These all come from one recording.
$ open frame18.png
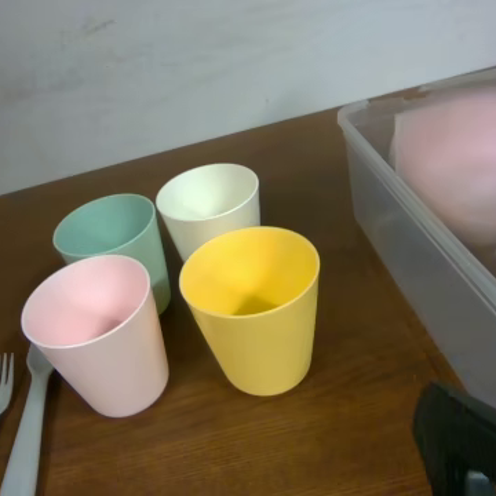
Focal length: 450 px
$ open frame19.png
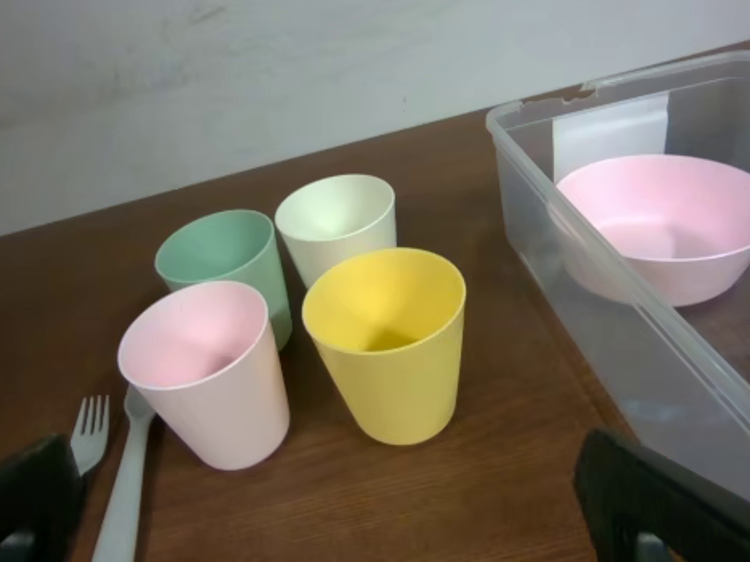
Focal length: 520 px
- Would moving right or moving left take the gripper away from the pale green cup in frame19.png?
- right
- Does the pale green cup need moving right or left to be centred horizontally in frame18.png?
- right
